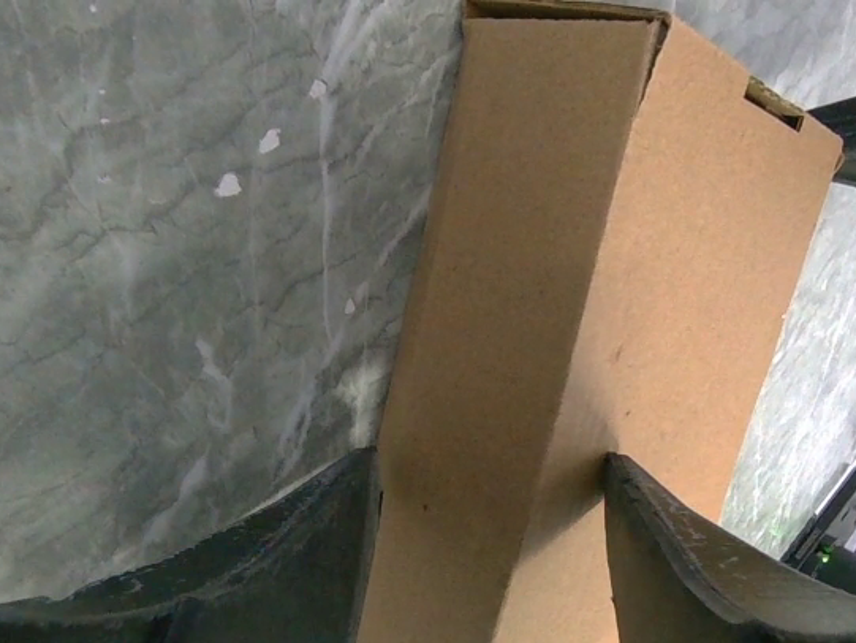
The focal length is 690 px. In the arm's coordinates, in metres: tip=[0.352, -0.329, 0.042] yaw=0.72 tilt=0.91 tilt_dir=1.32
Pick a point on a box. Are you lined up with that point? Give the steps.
Box: at (638, 173)
Spot straight below the gripper: (489, 464)
Gap right in the picture ≈ 0.013 m
Gap up in the picture ≈ 0.062 m
Picture right, in the arm's axes = (cos(yaw), sin(yaw)) = (cos(0.72), sin(0.72)) = (0.752, 0.659)
Picture up, in the arm's axes = (-sin(yaw), cos(yaw)) = (-0.659, 0.752)
Move = gap right × picture right + gap up × picture up = 0.013 × (0.752, 0.659) + 0.062 × (-0.659, 0.752) = (-0.031, 0.055) m
Target = tip + move = (0.352, -0.329) + (-0.031, 0.055) = (0.321, -0.274) m
Distance to move = √((-0.031)² + 0.055²) = 0.063 m
Lined up (within 0.02 m)? 0.063 ≥ 0.02, so no
